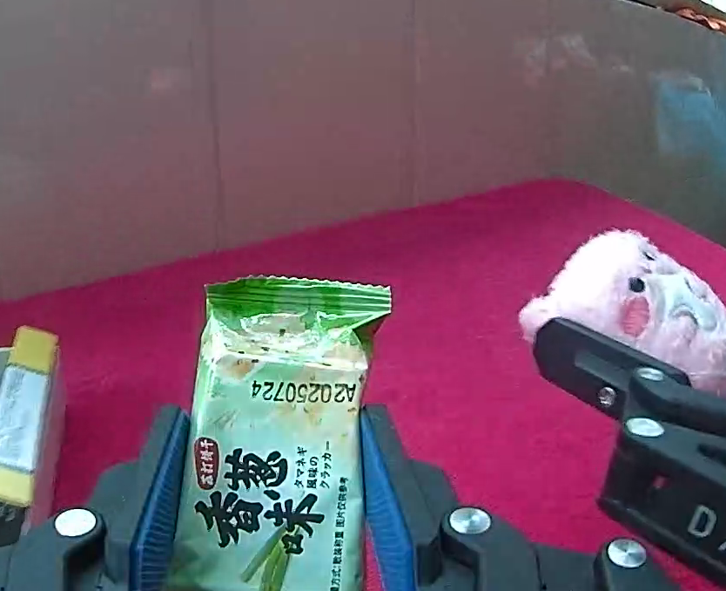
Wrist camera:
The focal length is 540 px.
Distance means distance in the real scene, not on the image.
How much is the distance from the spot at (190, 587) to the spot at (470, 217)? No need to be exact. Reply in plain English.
About 472 mm, straight-line.
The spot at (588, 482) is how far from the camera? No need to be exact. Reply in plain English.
The camera is 244 mm from the spot at (588, 482).
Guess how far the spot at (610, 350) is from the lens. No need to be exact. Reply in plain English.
The camera is 129 mm from the spot at (610, 350).
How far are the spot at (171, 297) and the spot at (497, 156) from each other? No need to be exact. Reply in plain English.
Around 383 mm.
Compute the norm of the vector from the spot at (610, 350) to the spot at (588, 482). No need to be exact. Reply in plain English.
Straight line: 149 mm.
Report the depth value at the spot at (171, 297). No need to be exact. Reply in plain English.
Its depth is about 376 mm.
